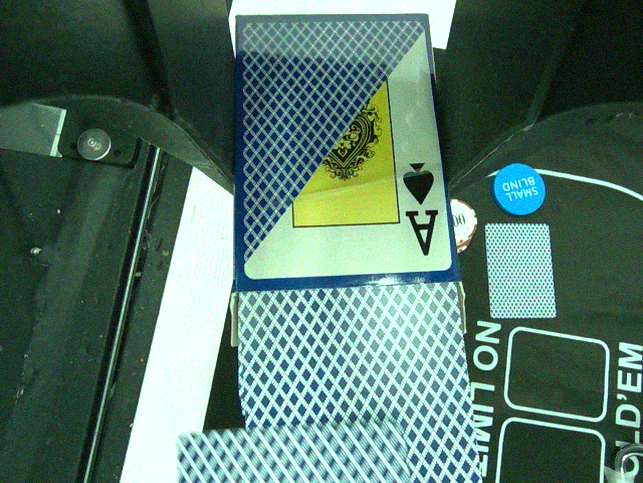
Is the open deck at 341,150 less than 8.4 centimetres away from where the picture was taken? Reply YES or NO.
NO
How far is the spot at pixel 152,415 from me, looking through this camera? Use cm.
33.3 centimetres
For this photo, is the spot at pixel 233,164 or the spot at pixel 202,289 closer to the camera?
The spot at pixel 233,164
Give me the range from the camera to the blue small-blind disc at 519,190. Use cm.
37.4 centimetres
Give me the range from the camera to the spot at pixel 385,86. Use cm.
12.4 centimetres
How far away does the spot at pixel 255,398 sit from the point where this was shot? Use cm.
10.7 centimetres
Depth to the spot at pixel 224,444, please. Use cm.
10.7 centimetres
